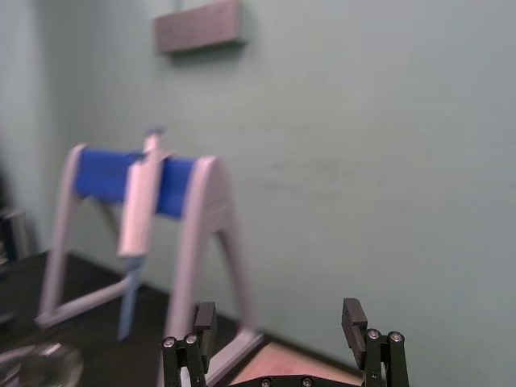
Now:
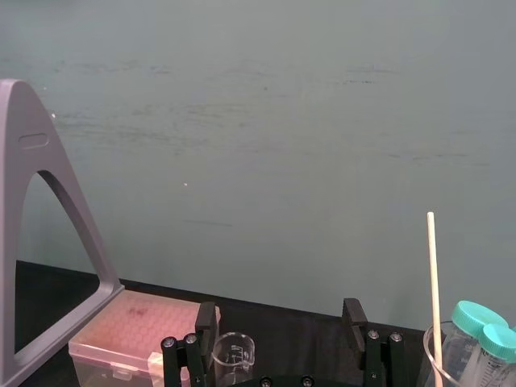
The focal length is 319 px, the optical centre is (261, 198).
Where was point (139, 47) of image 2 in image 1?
[281, 109]
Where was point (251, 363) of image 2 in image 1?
out of view
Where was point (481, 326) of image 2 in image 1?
out of view
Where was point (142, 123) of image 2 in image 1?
[277, 175]
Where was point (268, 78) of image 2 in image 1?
[407, 137]
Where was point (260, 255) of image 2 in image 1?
[384, 316]
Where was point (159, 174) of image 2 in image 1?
[288, 222]
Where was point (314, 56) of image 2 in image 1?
[461, 114]
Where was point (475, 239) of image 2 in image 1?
out of view
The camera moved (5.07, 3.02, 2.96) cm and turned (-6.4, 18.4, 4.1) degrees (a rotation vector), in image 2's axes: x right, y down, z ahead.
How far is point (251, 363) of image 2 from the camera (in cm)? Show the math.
Match in image 1: out of view, so can't triangulate
Depth ≈ 27.6 cm
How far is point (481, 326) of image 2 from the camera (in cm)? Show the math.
Match in image 1: out of view, so can't triangulate
Depth ≈ 22.1 cm
